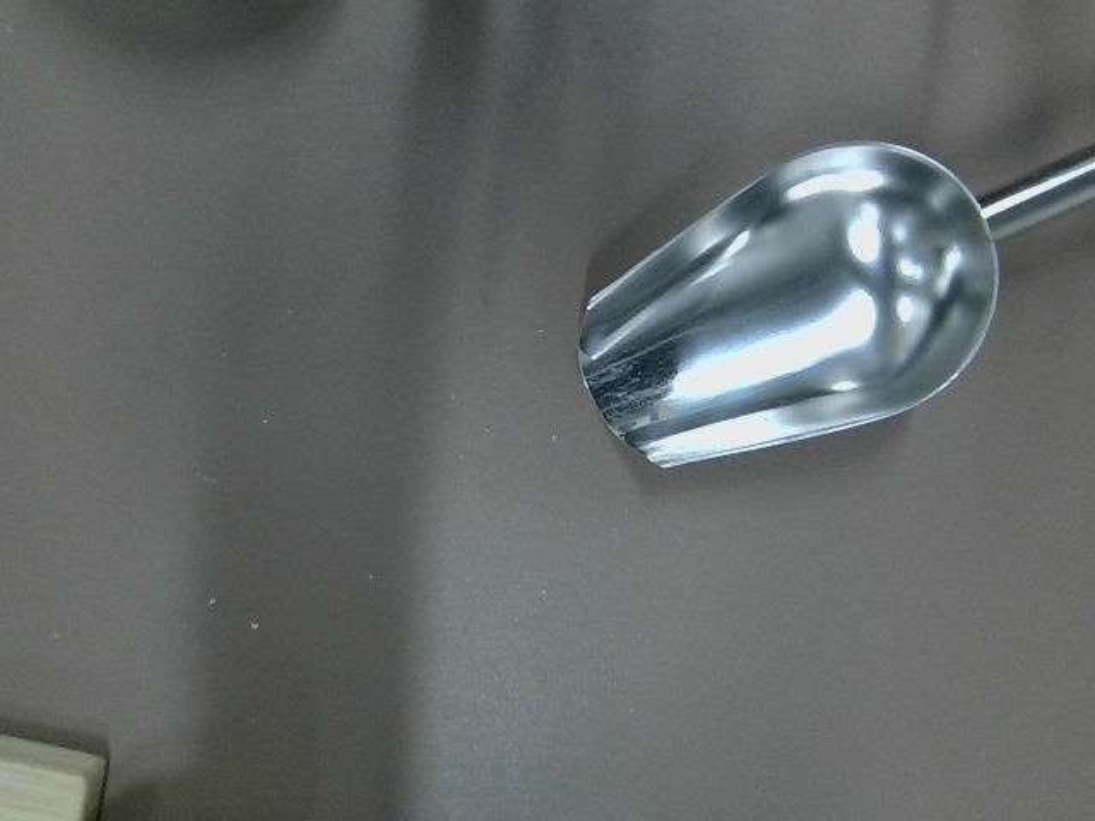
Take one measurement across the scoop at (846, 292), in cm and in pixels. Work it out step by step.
True size: about 9.8 cm
Edges: (807, 152), (882, 419)
Size in pixels = sqrt((882 - 807)^2 + (419 - 152)^2) = 277 px
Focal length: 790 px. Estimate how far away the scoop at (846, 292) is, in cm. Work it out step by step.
Distance = focal length * true size / size in pixels = 790 * 9.8 / 277 = 27.9 cm
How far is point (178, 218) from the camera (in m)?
0.307
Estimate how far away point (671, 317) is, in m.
0.297
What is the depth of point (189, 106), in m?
0.304
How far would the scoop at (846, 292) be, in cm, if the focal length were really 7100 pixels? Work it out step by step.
Distance = focal length * true size / size in pixels = 7100 * 9.8 / 277 = 251.2 cm
